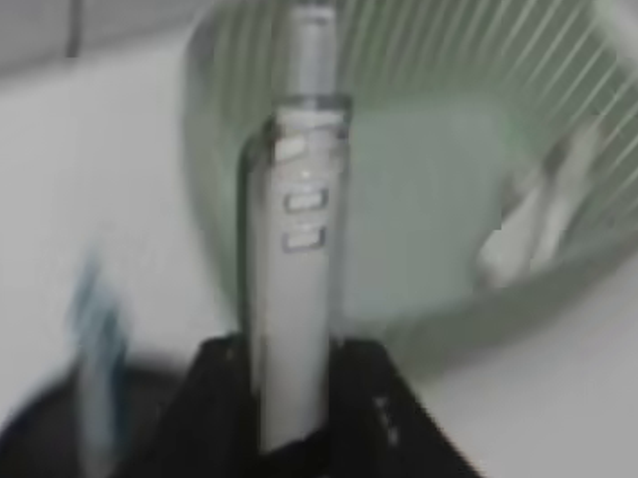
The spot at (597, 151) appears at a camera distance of 17.1 inches.
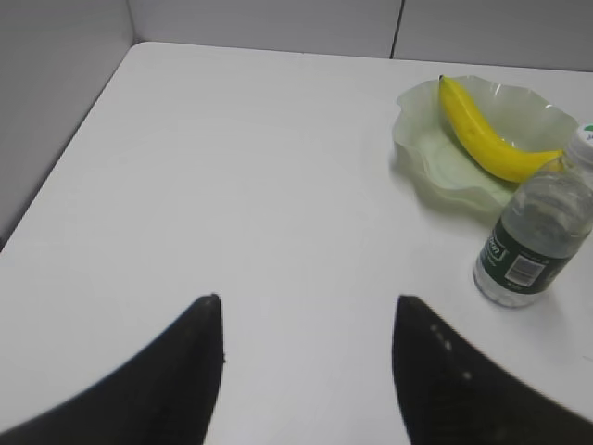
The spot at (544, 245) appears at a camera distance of 13.6 inches.
